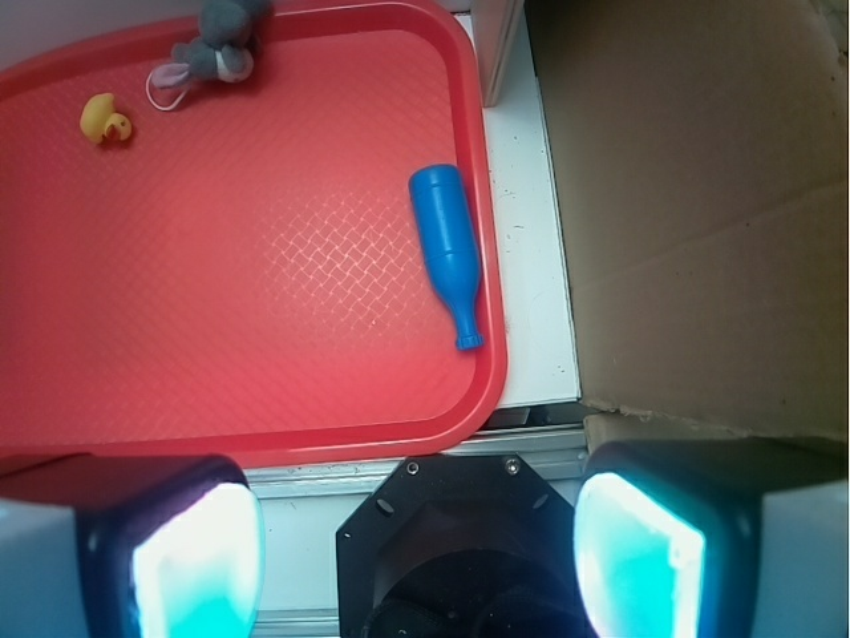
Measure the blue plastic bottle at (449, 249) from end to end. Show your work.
Physical size ≈ 11.3 cm
Opposite edges: (432, 167), (471, 350)
Size in the image = sqrt((471 - 432)^2 + (350 - 167)^2) = 187 px
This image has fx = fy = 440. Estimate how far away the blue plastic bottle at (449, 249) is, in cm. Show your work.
Distance from the camera = focal length * physical size / size in the image = 440 * 11.3 / 187 = 26.6 cm
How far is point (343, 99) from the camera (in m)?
0.295
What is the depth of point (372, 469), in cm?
28.2
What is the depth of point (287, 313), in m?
0.288
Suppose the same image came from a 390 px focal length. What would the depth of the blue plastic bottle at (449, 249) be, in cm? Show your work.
Distance from the camera = focal length * physical size / size in the image = 390 * 11.3 / 187 = 23.6 cm
